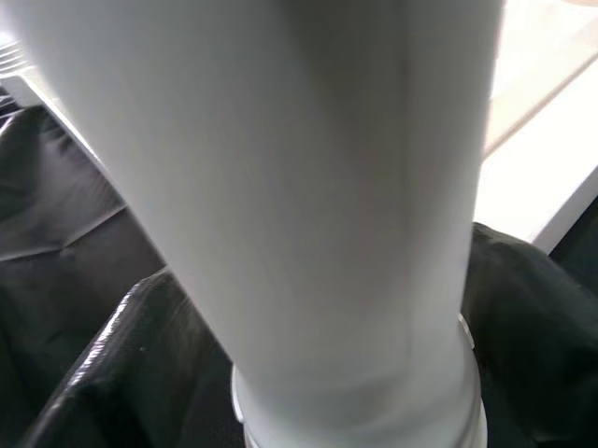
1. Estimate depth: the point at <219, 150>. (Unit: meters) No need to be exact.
0.03 m
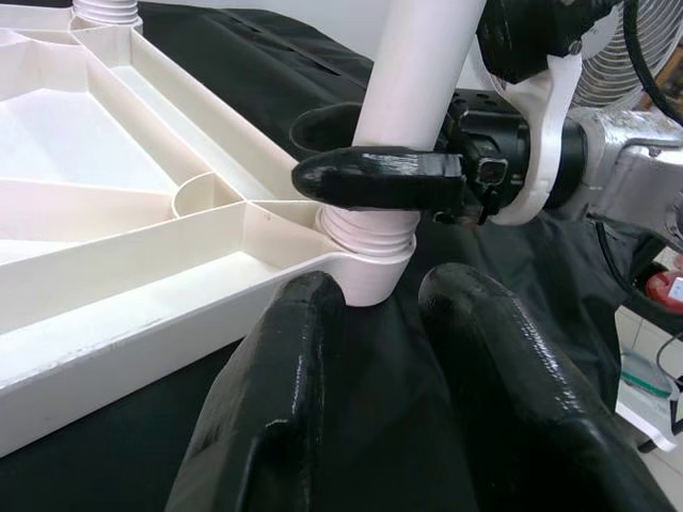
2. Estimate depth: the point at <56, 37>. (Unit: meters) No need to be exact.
0.35 m
